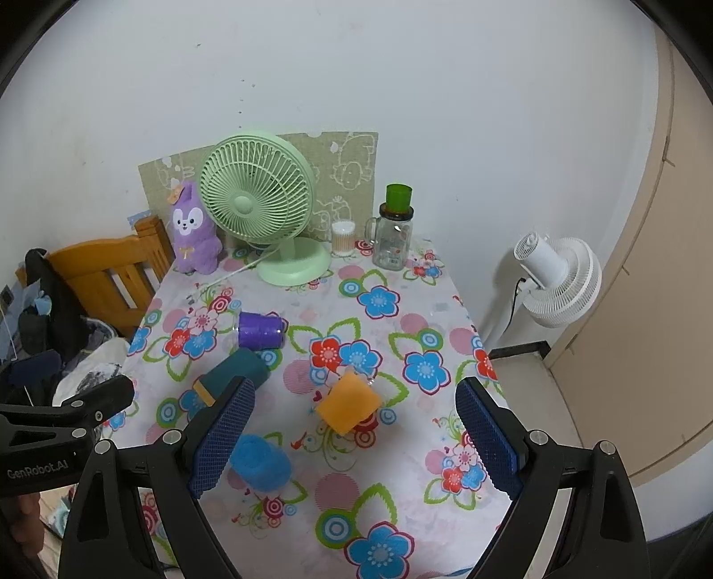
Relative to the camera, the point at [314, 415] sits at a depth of 372 mm.
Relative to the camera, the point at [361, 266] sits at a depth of 621 mm.
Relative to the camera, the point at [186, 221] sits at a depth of 522 mm.
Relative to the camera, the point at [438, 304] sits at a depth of 538 mm.
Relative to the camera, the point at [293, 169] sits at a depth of 367 mm.
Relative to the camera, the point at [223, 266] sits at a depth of 619 mm.
